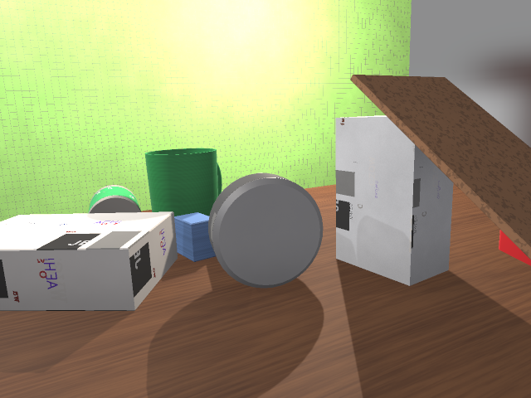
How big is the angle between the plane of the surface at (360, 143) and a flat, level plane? About 90°.
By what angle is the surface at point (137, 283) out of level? About 90°.
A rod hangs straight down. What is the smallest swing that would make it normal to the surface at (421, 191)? About 90°.
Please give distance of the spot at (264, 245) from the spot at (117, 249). About 10 centimetres.
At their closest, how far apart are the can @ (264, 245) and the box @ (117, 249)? About 4 centimetres.
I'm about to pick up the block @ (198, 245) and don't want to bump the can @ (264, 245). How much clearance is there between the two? About 5 centimetres.
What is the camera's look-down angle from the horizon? About 12°.
